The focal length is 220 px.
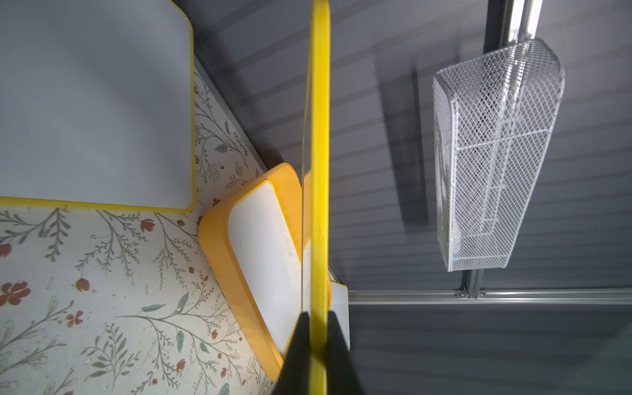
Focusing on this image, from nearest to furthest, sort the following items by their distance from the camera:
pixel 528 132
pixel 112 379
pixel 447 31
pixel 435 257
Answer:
pixel 112 379
pixel 528 132
pixel 447 31
pixel 435 257

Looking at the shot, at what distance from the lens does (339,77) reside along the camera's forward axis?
1.266 ft

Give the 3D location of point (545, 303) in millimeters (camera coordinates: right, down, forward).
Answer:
(730, 315, 701)

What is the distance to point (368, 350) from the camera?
2.627ft

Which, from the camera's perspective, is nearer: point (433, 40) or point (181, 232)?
point (181, 232)

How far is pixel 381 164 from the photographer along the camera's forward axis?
1.610ft

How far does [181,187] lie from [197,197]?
3.0 cm

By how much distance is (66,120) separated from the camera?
20.9 cm

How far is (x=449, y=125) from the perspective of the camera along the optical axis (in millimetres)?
284

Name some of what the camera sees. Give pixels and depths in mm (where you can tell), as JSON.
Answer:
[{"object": "held whiteboard", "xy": [320, 137]}, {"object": "storage box", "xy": [223, 246], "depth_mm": 279}]

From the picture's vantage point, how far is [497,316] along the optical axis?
725 millimetres

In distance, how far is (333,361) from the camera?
0.068 m

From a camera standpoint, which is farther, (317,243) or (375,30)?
(375,30)

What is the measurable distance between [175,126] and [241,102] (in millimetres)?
168

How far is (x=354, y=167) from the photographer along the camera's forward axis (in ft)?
1.667

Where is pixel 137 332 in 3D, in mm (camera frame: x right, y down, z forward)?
(-190, 136, 236)

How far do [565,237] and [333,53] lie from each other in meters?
0.689

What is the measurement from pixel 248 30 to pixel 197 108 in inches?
5.68
